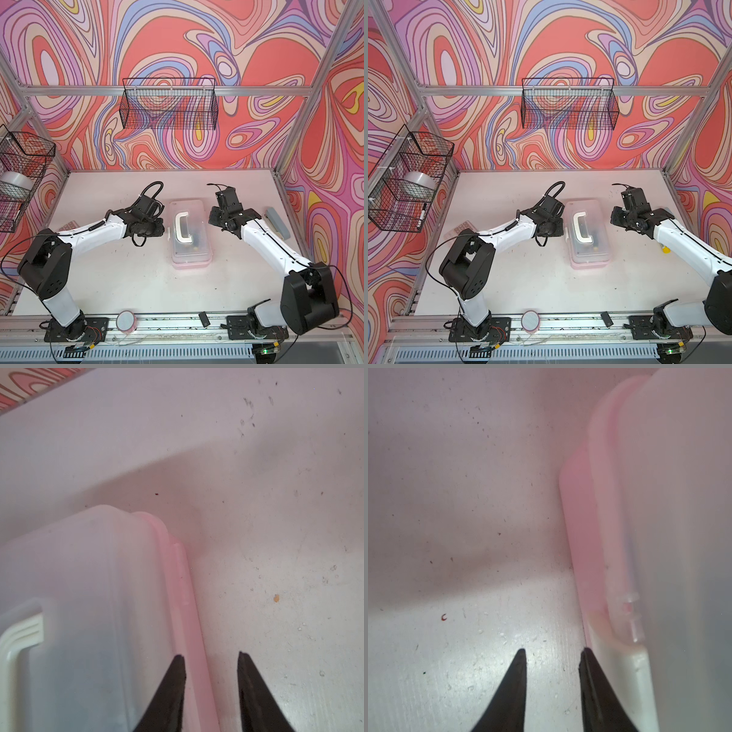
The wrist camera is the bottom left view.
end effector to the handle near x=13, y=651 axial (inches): 1
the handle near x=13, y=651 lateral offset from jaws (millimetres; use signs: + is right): -124
